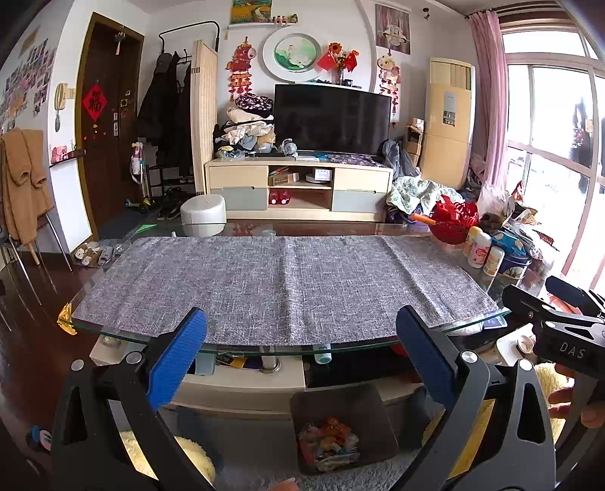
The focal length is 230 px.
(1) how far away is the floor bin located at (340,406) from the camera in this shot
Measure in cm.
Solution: 45.9 cm
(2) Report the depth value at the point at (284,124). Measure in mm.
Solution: 1848 mm
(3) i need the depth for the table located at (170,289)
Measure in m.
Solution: 0.447 m
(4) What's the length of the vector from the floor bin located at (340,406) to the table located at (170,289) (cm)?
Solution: 48.3 cm
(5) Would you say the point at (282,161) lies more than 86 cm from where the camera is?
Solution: yep
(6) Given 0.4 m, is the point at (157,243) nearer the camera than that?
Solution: nope
